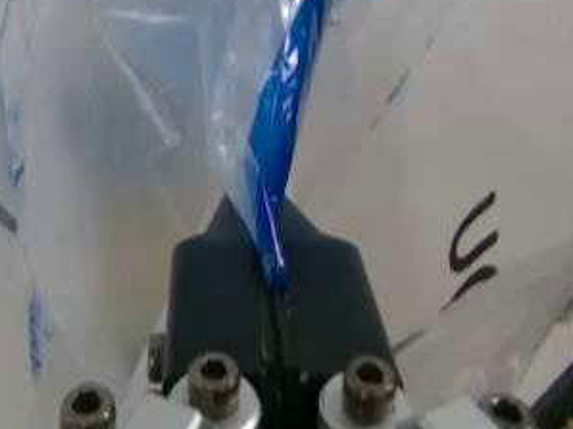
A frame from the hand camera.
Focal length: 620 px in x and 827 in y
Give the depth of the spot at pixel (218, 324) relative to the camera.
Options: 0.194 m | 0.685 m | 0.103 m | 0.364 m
0.103 m
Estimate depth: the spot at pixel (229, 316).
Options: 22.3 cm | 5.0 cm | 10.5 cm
10.5 cm
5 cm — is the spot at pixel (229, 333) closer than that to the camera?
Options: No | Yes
No
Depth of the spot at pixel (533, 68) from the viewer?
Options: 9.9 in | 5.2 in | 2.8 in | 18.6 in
18.6 in
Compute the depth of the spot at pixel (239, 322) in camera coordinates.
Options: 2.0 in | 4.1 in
4.1 in
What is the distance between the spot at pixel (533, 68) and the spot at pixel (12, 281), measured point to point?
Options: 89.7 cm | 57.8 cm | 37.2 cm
37.2 cm
